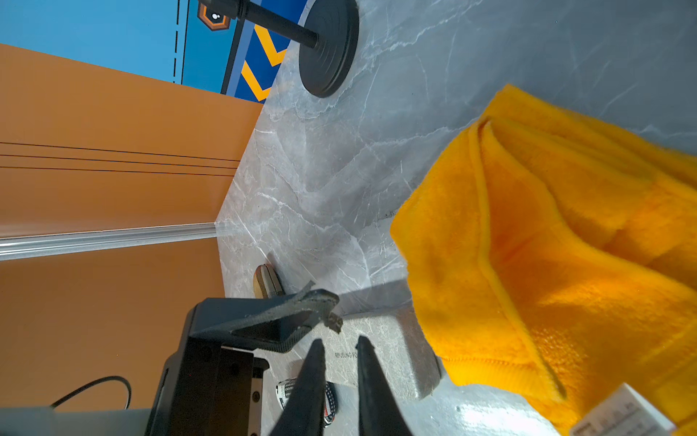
Determine whether pixel (447,318) is located at a distance greater than 0.09 meters from the camera. -> Yes.
Need depth of pixel (189,40) from the camera. Answer in meters. -> 0.378
Estimate the distance from the camera to pixel (459,176). Answer in meters. -> 0.145
